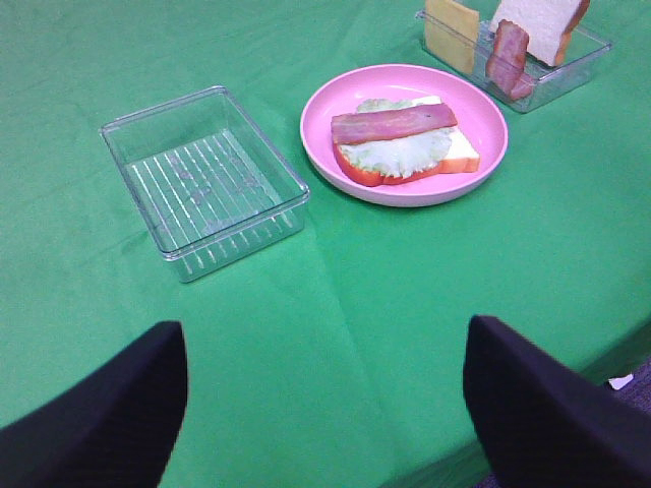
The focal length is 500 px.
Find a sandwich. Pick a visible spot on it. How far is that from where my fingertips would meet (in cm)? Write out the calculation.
Where the fingertips would meet: pixel (323, 353), depth ≈ 12.1 cm
Sandwich: pixel (403, 141), depth ≈ 50.4 cm
Forward = object depth - fingertip depth = 50.4 - 12.1 = 38.3 cm
Right of the fingertips ≈ 8.0 cm
Down from the fingertips ≈ -11.2 cm
Straight-line distance = √(forward² + right² + down²) = √(38.3² + 8.0² + (-11.2)²) = 40.7 cm
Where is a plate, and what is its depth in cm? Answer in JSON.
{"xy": [394, 81], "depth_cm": 58.5}
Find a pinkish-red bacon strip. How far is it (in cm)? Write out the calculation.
Pixel: (388, 124)
Edge pixels: (331, 131), (454, 116)
Span in pixels = √((454 - 331)² + (131 - 116)²) = 124 px
Real span ≈ 12.6 cm
Distance from the camera = focal length · real span / span in pixels = 500 · 12.6 / 124 = 50.8 cm
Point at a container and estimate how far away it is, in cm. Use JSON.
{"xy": [216, 192], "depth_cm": 50.0}
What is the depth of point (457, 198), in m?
0.49
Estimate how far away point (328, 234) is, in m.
0.46
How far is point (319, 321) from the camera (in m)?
0.40
